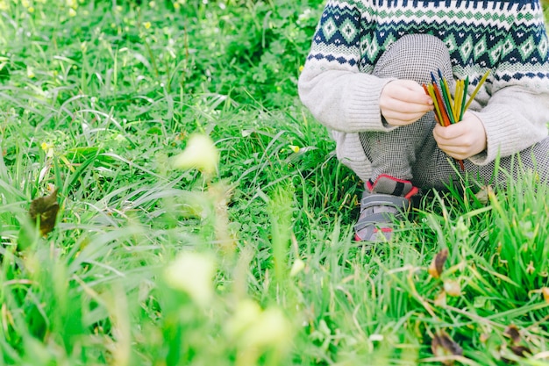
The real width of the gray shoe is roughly 0.07 metres.
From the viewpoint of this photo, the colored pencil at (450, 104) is 1.46 metres away.
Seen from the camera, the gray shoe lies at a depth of 1.60 metres.
